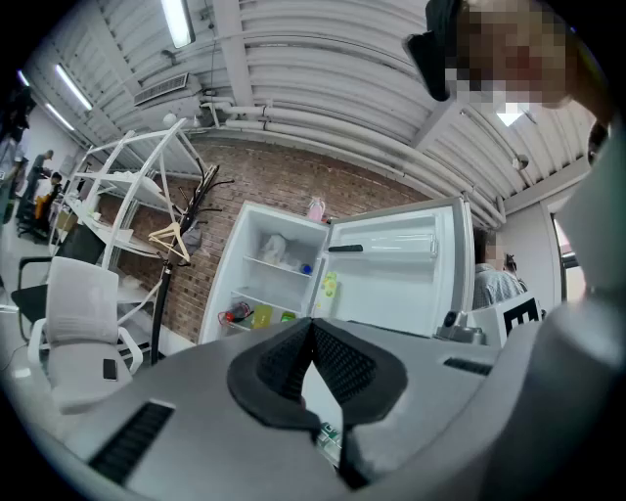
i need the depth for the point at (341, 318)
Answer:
Estimated at 0.45 meters.
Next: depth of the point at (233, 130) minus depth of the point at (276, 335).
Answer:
Roughly 1.19 meters.
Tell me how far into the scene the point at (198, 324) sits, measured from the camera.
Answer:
It's roughly 1.01 meters from the lens.
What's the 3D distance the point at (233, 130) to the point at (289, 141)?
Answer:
That's roughly 0.66 meters.
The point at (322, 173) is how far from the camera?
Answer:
Depth: 1.43 meters.
